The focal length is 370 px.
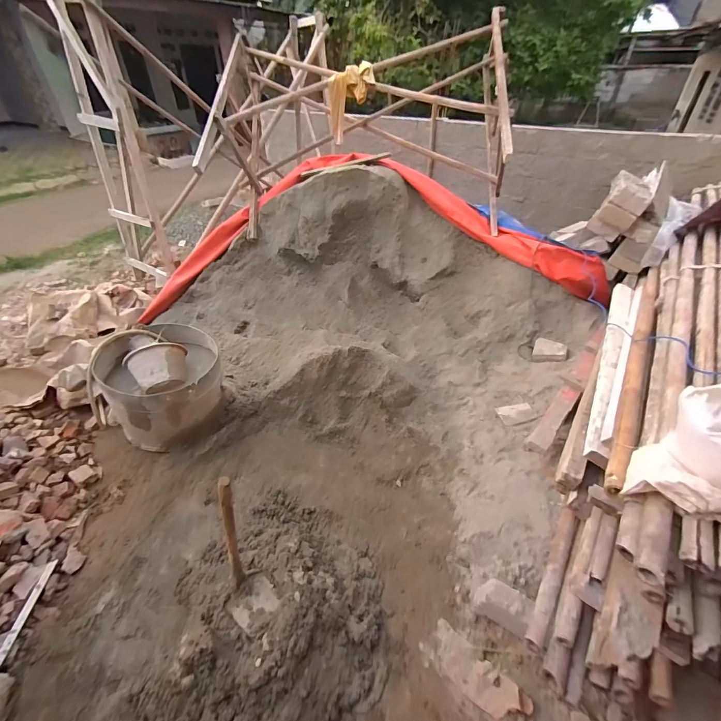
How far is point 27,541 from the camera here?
144.8cm

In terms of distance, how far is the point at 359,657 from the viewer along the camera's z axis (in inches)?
48.30

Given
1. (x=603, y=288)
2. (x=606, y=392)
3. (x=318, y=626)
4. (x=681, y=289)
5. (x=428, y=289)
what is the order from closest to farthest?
(x=318, y=626) → (x=606, y=392) → (x=681, y=289) → (x=603, y=288) → (x=428, y=289)

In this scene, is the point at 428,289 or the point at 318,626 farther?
the point at 428,289

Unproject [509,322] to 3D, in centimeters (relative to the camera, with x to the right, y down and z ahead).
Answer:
(101.9, -26.0, 252.3)

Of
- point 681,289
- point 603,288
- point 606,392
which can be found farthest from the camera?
point 603,288

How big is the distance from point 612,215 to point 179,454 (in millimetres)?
2925

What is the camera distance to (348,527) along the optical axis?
161.8 centimetres

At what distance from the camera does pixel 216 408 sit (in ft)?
6.570

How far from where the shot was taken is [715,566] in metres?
0.750

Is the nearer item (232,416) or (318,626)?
(318,626)

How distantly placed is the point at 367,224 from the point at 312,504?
2031 millimetres

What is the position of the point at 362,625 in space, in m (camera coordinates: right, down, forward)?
(0.006, 0.921, 1.282)

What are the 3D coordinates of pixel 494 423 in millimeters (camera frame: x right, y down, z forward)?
(751, 353, 2069)

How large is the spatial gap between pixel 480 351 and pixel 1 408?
9.170ft

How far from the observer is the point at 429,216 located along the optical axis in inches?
106.00

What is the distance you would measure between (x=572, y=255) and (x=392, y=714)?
2.484 m

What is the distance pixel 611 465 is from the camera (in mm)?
1071

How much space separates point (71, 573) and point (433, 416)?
177.1 cm

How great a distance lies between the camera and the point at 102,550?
1535 mm

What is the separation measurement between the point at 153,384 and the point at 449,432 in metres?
1.542

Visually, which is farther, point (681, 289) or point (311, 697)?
point (681, 289)

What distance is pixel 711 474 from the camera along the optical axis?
830 mm
